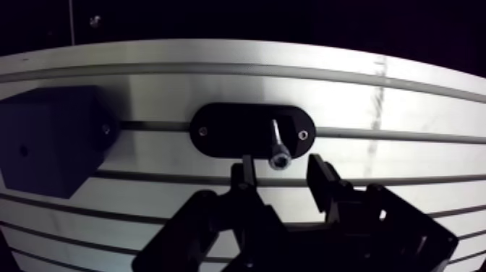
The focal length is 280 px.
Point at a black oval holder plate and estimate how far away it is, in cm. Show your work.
Pixel: (230, 129)
Opposite edges: (189, 129), (315, 132)
Size in the image = √((315 − 189)² + (132 − 129)²) = 126 px
True size ≈ 10.4 cm
Depth = focal length × true size ÷ size in the image = 280 × 10.4 ÷ 126 = 23.1 cm
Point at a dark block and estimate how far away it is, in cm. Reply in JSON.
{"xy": [59, 126], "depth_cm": 16.8}
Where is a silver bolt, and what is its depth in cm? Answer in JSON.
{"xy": [302, 133], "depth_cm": 22.5}
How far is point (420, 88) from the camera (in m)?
0.225
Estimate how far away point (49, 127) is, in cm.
16.1
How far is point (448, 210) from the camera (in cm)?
27.1
